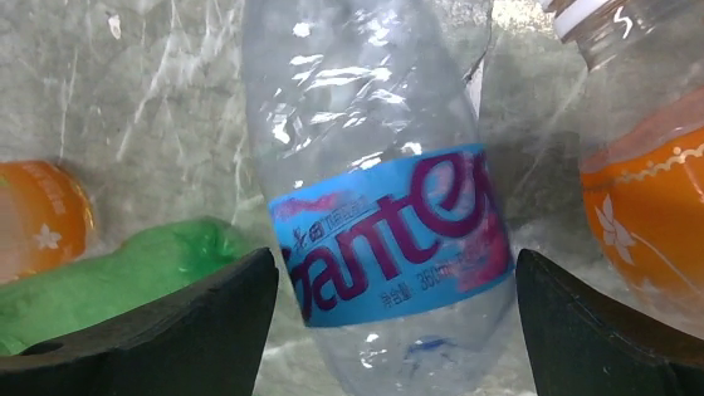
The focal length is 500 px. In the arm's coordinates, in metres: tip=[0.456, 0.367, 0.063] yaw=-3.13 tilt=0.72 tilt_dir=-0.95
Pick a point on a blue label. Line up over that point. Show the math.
Blue label: pixel (400, 238)
Going straight down, the gripper lands at: (393, 262)
Offset right in the image ≈ 0.011 m
Offset up in the image ≈ 0.015 m
Image right, in the arm's axes = (cos(yaw), sin(yaw)) = (cos(-3.13), sin(-3.13)) = (-1.000, -0.012)
Image up, in the arm's axes = (-sin(yaw), cos(yaw)) = (0.012, -1.000)
Move = offset right * image right + offset up * image up = 0.011 * (-1.000, -0.012) + 0.015 * (0.012, -1.000) = (-0.011, -0.015) m
Target = tip + move = (0.456, 0.367) + (-0.011, -0.015) = (0.445, 0.352) m
Length of the move = sqrt((-0.011)^2 + (-0.015)^2) = 0.019 m
Already lined up (within 0.02 m)? 0.019 < 0.02, so yes
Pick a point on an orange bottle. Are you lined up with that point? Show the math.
Orange bottle: pixel (45, 210)
Going straight down, the gripper lands at: (393, 262)
Offset right in the image ≈ -0.214 m
Offset up in the image ≈ -0.018 m (measured parallel to the ground, though from here the point appears above the landing spot)
Image right, in the arm's axes = (cos(yaw), sin(yaw)) = (cos(-3.13), sin(-3.13)) = (-1.000, -0.012)
Image up, in the arm's axes = (-sin(yaw), cos(yaw)) = (0.012, -1.000)
Move = offset right * image right + offset up * image up = -0.214 * (-1.000, -0.012) + (-0.018) * (0.012, -1.000) = (0.214, 0.021) m
Target = tip + move = (0.456, 0.367) + (0.214, 0.021) = (0.670, 0.388) m
Length of the move = sqrt(0.214^2 + 0.021^2) = 0.215 m
Lined up (within 0.02 m)? 0.215 >= 0.02, so no
